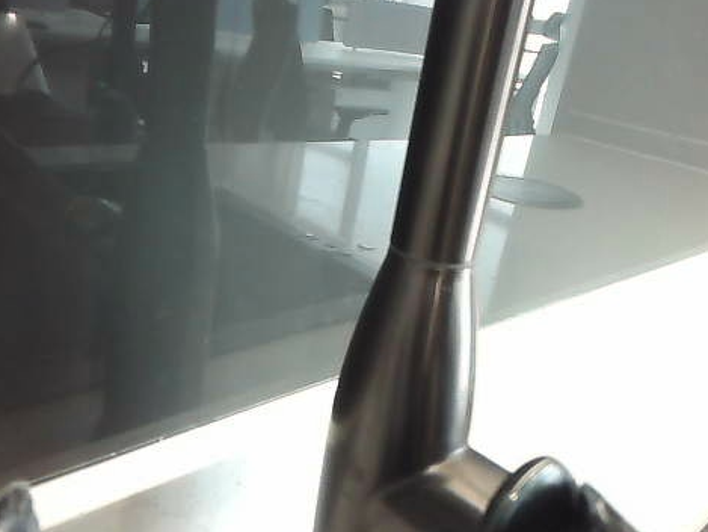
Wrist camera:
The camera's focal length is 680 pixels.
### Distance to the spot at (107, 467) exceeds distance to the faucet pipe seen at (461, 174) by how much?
57 mm

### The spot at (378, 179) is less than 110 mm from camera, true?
No

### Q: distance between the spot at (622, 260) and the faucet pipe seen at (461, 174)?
335 mm

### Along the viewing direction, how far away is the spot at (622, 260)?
463 mm

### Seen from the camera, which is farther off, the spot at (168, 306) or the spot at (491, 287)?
The spot at (491, 287)

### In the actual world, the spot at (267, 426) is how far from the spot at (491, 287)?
156 mm

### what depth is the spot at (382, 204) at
286 mm

